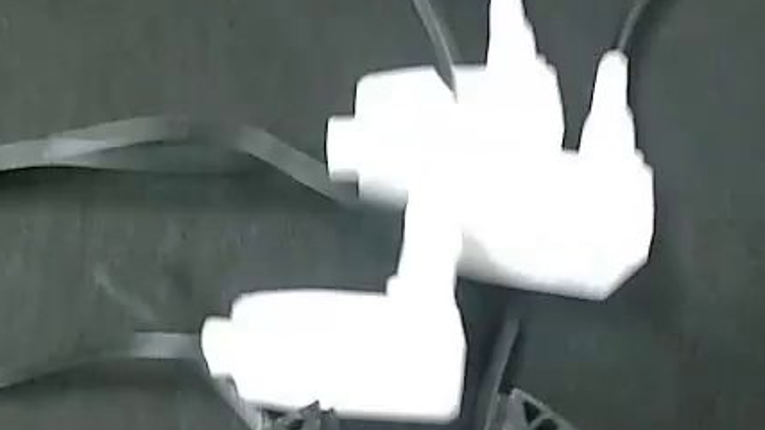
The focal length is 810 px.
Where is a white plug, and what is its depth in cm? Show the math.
Pixel: (554, 217)
Edge pixels: (414, 68), (649, 245)
Apparent size = √((649 − 414)² + (245 − 68)²) = 294 px
Physical size ≈ 7.0 cm
Depth = focal length × physical size / apparent size = 810 × 7.0 / 294 = 19.3 cm
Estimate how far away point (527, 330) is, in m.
0.20
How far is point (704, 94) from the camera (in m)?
0.22
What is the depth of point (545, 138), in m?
0.19
